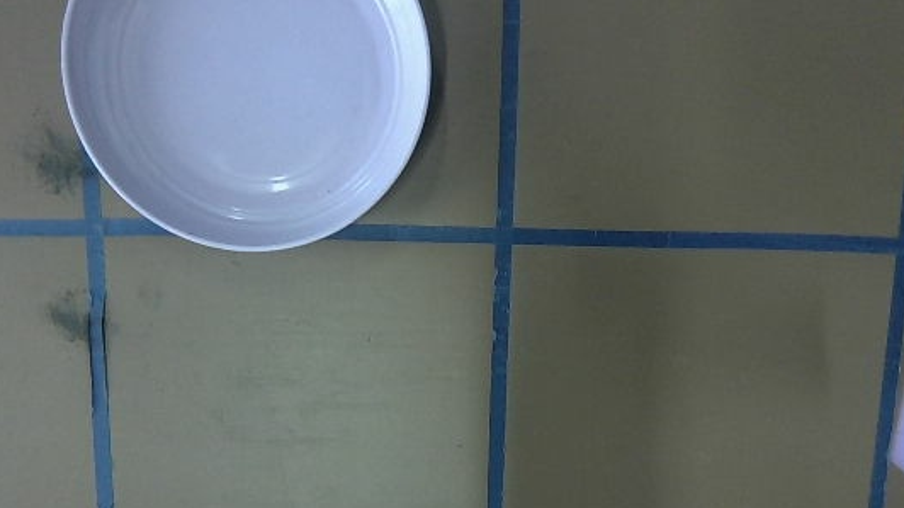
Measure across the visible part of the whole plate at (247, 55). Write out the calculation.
Real size: about 19.6 cm
Opposite edges: (65, 84), (429, 84)
Apparent size = 429 - 65 = 364 px
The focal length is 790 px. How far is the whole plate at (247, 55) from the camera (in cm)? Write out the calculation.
Depth = focal length * real size / apparent size = 790 * 19.6 / 364 = 42.5 cm
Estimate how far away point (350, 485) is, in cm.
48.4
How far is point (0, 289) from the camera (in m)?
0.462
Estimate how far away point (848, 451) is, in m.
0.486
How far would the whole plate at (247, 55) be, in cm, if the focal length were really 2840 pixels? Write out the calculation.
Depth = focal length * real size / apparent size = 2840 * 19.6 / 364 = 152.9 cm
